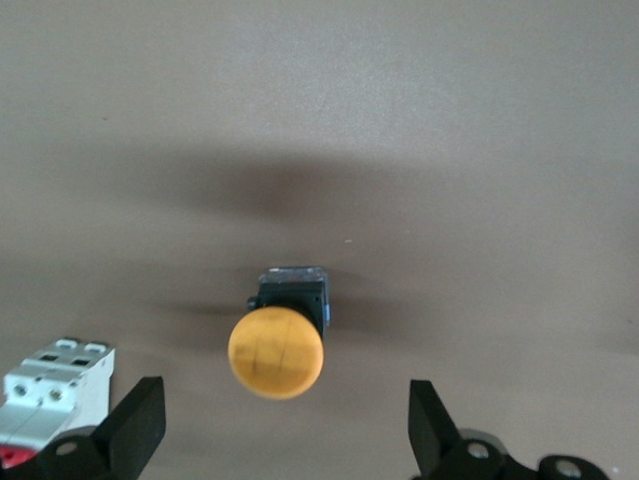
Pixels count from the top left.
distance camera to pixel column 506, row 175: 23.1 cm
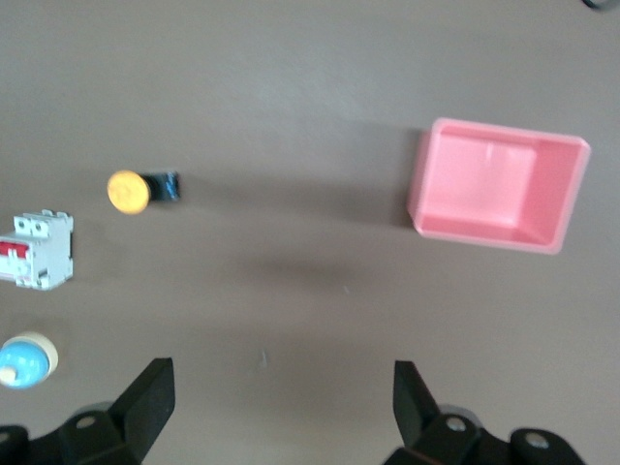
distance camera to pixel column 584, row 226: 43.5 cm
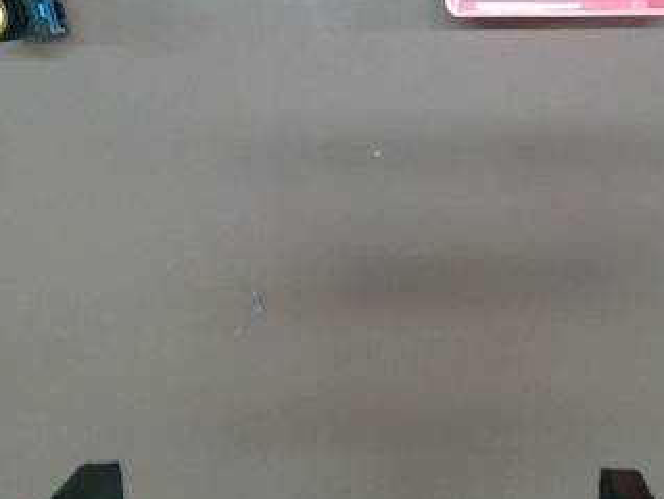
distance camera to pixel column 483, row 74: 53.2 cm
